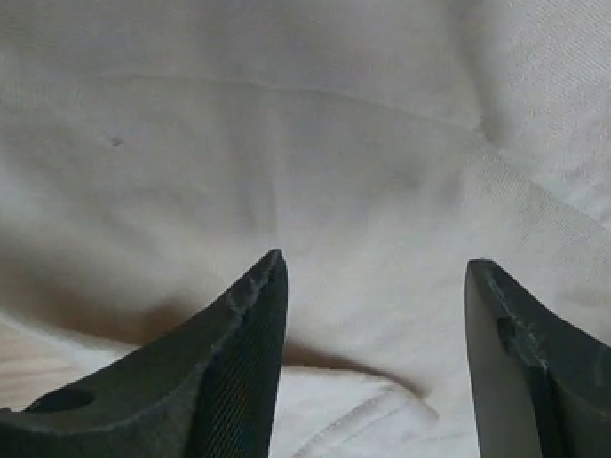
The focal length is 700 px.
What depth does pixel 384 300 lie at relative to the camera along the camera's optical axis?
0.614 ft

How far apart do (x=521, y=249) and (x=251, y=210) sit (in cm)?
7.4

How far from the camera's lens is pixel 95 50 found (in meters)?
0.128

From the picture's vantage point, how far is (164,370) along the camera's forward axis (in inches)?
3.49

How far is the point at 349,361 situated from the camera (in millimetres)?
204

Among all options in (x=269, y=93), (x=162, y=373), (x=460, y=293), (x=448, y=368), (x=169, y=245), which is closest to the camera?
(x=162, y=373)

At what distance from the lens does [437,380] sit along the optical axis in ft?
0.714

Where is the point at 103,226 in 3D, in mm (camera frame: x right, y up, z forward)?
(-42, 1, 155)

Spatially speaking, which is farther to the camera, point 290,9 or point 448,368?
point 448,368

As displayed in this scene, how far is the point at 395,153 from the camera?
0.153 m

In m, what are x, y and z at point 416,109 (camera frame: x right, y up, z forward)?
(0.024, 0.025, 0.145)

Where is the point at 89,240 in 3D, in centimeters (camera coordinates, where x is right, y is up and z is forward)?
(-4.6, -0.2, 15.7)

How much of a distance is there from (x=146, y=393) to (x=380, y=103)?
0.084 meters

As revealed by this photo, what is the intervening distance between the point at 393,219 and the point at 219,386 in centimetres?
8.9

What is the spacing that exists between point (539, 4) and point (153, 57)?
0.075m

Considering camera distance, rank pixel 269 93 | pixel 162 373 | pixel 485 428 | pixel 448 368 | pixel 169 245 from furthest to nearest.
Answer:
pixel 448 368
pixel 169 245
pixel 269 93
pixel 485 428
pixel 162 373

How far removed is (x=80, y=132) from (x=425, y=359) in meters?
0.120

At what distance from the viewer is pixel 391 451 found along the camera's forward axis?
24.3 cm

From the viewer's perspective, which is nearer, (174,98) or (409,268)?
(174,98)

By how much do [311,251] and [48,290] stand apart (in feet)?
0.195

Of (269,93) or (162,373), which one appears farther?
(269,93)

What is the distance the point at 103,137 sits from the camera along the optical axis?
14.0 cm

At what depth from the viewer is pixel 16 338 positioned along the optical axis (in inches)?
6.95
